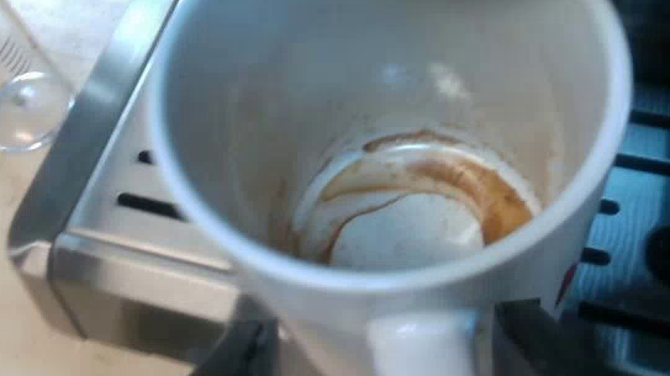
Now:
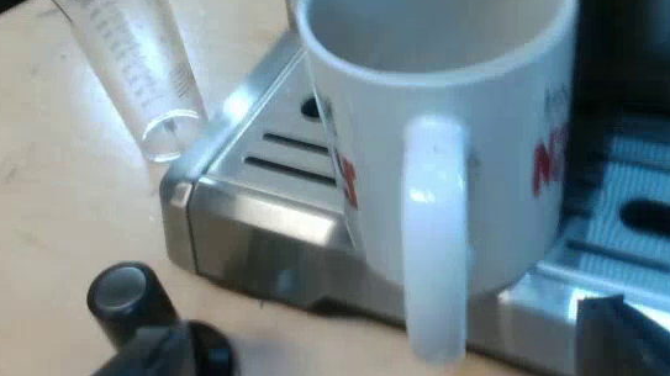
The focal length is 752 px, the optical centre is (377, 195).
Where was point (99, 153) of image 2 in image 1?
out of view
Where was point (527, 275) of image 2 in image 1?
out of view
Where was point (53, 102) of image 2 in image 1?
out of view
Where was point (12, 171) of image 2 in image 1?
out of view
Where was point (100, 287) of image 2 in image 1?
out of view
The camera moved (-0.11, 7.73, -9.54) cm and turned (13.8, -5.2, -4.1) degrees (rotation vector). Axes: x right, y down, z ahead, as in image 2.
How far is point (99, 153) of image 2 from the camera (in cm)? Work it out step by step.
Same point in image 1: out of view, so can't triangulate
Estimated depth ≈ 42.3 cm
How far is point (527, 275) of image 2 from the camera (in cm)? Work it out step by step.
Same point in image 1: out of view, so can't triangulate
Estimated depth ≈ 26.9 cm
